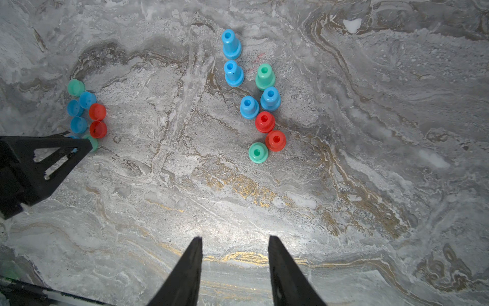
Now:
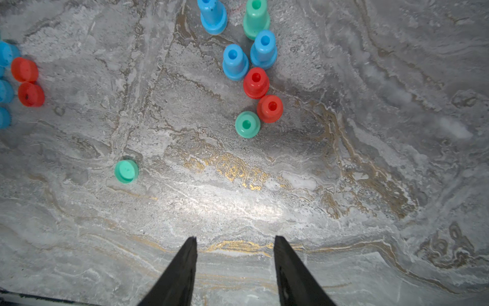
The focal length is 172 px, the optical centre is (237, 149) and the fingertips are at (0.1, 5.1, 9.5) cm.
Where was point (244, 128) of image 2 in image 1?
[255, 155]
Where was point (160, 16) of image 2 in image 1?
[196, 75]
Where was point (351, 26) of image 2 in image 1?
[337, 80]
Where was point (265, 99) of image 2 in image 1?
[271, 134]
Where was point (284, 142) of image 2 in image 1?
[287, 167]
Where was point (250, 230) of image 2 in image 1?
[260, 243]
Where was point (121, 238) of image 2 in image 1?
[151, 245]
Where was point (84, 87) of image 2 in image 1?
[137, 123]
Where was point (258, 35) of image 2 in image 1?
[266, 90]
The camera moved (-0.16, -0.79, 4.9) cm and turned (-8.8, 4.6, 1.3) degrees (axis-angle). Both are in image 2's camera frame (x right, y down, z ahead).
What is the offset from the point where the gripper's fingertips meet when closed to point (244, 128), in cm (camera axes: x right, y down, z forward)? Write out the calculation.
Match in image 1: (255, 155)
Lens distortion: small
Corrected for the turn = (255, 155) rotated by (8.8, -4.6, -1.3) degrees = (241, 128)
Disparity in x = 241 - 244 = -3 px, too small to triangulate
Depth by eye ~ 15.6 cm
Right of the camera = (x - centre x) * depth / focal length = (244 - 237) * 15.6 / 172 = 0.6 cm
Down from the camera = (y - centre y) * depth / focal length = (128 - 149) * 15.6 / 172 = -1.9 cm
From the fingertips = (right, down, depth) - fingertips = (0.6, -1.9, 15.6) - (0.1, 5.1, 9.5) = (0.5, -7.0, 6.1) cm
Between the fingers? no
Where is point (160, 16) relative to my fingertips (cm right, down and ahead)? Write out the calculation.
Match in image 1: (196, 75)
Lens distortion: small, but non-square pixels can throw off triangulation
Depth by eye ~ 18.4 cm
Right of the camera ~ -8.2 cm
Down from the camera ~ -13.3 cm
From the fingertips = (right, down, depth) - fingertips = (-8.2, -13.3, 18.4) - (0.1, 5.1, 9.5) = (-8.3, -18.4, 8.9) cm
Between the fingers? no
